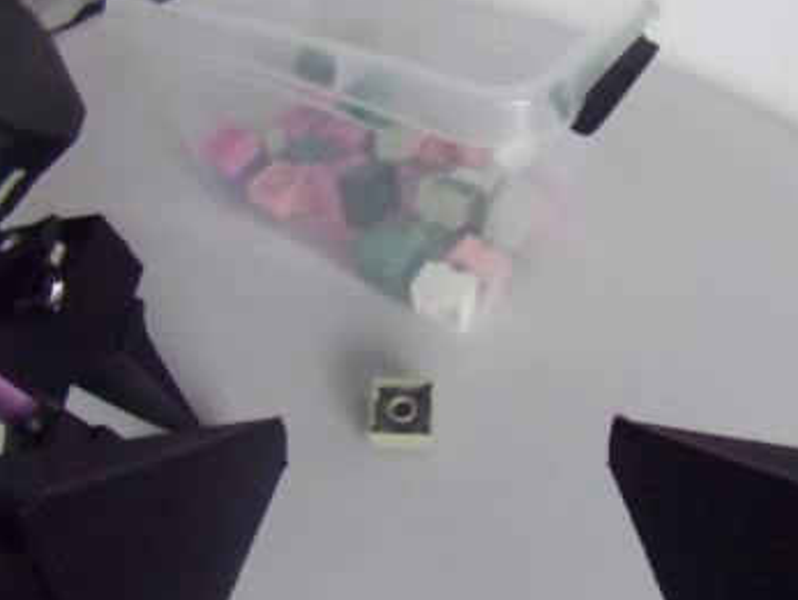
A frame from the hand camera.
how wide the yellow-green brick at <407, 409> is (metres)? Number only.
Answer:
0.033
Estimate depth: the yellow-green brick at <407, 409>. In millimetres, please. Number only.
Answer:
259
